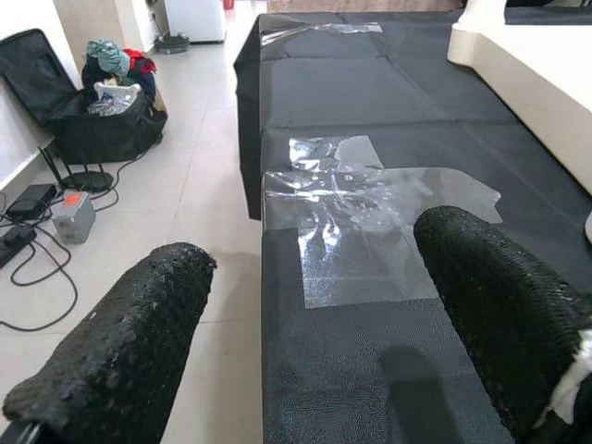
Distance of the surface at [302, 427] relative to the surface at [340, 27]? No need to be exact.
0.60 meters

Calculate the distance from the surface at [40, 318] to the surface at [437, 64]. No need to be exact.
1.20 meters

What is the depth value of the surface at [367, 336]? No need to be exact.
0.14 meters

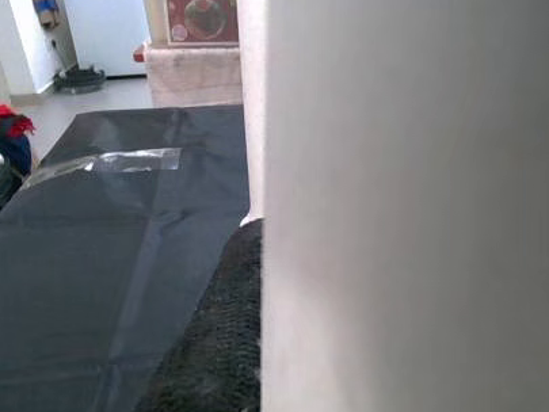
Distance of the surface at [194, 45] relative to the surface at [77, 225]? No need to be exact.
0.86 meters

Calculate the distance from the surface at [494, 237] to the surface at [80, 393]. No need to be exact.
0.34 meters

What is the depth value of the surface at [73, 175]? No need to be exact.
0.64 meters

